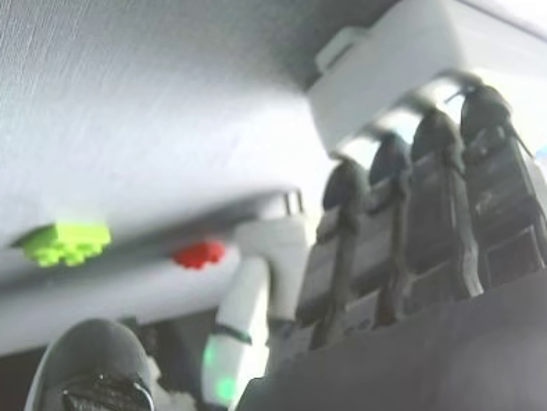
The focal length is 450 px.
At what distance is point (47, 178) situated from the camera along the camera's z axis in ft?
0.685

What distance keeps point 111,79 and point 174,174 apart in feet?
0.278

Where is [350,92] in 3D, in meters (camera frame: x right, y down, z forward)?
(0.029, -0.042, 0.170)

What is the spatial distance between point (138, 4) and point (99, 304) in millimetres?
416

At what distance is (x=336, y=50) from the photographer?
17.1 centimetres

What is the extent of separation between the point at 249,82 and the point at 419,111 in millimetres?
66

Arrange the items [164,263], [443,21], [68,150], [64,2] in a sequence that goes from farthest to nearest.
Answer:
[164,263]
[68,150]
[443,21]
[64,2]

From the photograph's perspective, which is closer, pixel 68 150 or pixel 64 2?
pixel 64 2

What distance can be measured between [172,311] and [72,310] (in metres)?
0.228

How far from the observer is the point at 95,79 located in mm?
157

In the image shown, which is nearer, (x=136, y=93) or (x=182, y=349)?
(x=136, y=93)

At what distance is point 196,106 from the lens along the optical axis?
186 millimetres

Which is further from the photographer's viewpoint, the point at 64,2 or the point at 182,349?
the point at 182,349

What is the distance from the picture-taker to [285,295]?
33.7cm

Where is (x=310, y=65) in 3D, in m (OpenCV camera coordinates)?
(0.015, -0.054, 0.182)

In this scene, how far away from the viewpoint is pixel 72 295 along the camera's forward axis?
416mm

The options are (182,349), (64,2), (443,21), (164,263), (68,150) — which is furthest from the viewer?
(182,349)

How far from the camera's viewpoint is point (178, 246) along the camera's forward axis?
0.369 metres

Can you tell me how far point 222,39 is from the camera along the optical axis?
6.10 inches

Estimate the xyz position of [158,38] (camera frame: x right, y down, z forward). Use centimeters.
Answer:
(-3.3, -5.0, 14.7)

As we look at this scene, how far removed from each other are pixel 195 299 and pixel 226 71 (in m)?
0.508

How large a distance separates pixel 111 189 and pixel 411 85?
15.5 centimetres

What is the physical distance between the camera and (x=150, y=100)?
0.175m
